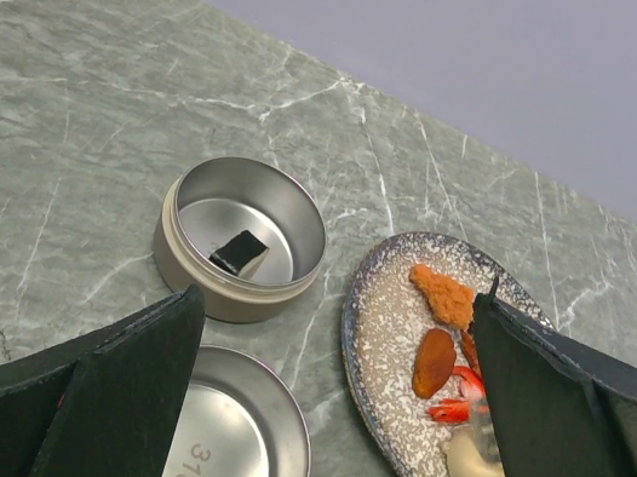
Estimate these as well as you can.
Which half of the photo would you search to find the orange crumbly chunk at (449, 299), left or right?
right
Which side of centre, left or right, is the only one the orange crumbly chunk is present in?
right
